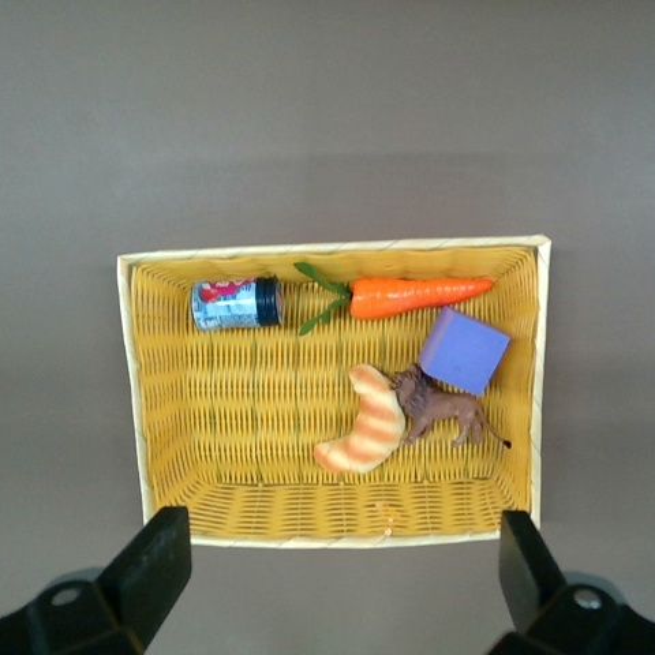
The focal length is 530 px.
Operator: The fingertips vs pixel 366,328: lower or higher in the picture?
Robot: Lower.
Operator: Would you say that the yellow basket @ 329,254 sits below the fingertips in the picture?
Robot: No.
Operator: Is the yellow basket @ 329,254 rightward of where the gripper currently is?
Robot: No.
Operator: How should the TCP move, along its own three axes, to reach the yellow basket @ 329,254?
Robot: Left: 1.4 inches, up: 3.6 inches, forward: 12.8 inches.
